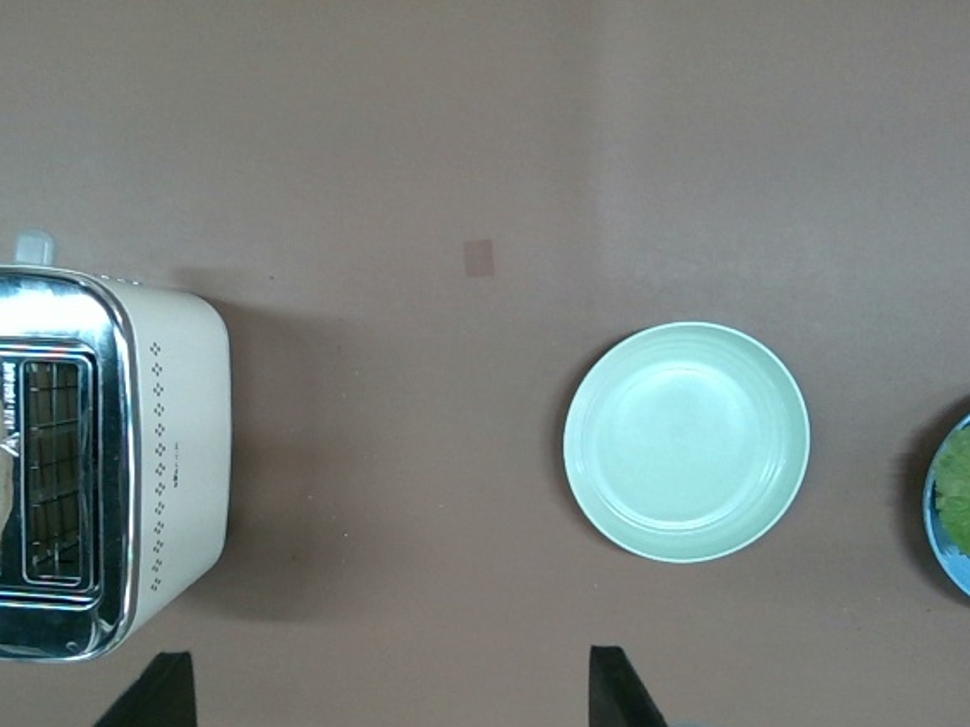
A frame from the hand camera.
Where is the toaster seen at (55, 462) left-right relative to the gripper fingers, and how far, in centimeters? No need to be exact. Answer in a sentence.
The lateral move that lines the hand up with the toaster seen at (55, 462) is 23 centimeters left.
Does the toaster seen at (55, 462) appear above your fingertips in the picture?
Yes.
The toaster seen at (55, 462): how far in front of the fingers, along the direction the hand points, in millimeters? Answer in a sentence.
The along-axis distance from the fingertips to the toaster seen at (55, 462) works out to 257 millimeters.
